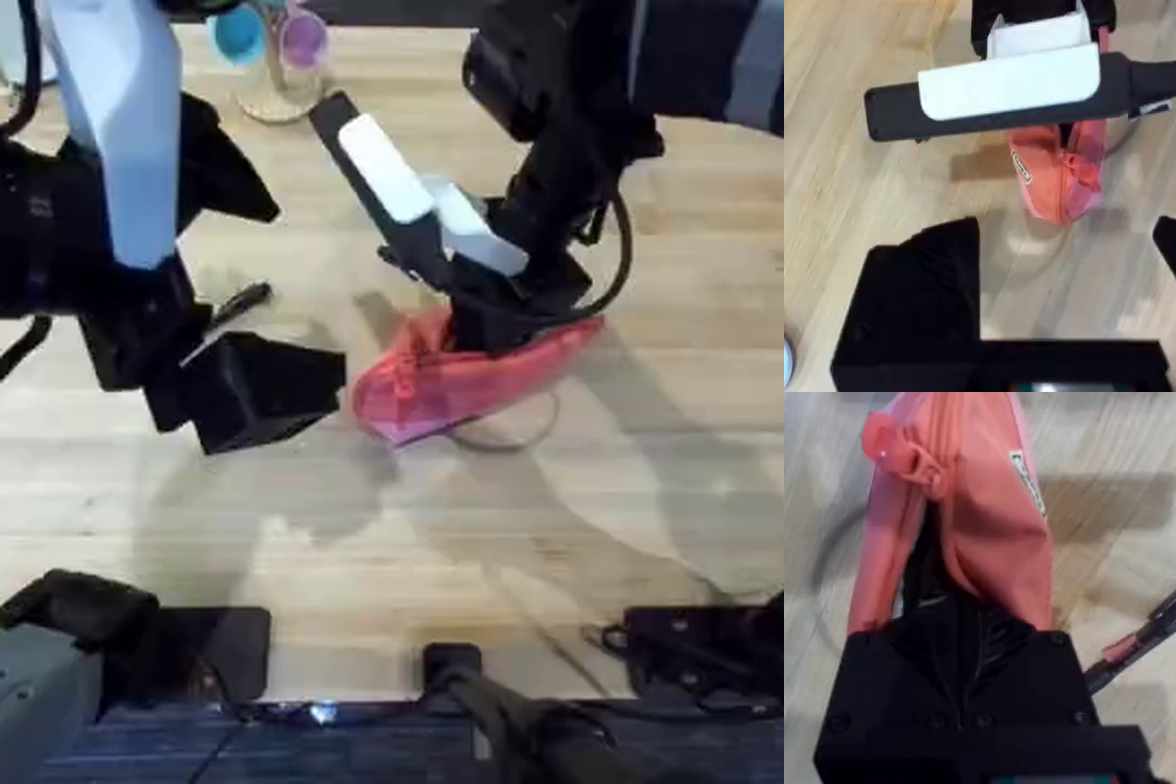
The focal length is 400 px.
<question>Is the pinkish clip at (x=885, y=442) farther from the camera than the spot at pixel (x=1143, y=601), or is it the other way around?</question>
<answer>the spot at pixel (x=1143, y=601)</answer>
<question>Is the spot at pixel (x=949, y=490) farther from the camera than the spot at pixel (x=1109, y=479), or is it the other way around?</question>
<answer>the spot at pixel (x=1109, y=479)</answer>
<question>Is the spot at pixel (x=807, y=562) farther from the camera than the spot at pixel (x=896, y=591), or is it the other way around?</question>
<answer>the spot at pixel (x=807, y=562)</answer>
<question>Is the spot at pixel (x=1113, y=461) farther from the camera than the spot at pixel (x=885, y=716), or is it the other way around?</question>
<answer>the spot at pixel (x=1113, y=461)</answer>
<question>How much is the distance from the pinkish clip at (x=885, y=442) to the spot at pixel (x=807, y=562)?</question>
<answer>about 11.6 cm</answer>
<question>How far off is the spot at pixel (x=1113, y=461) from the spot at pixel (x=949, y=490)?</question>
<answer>about 10.2 cm</answer>
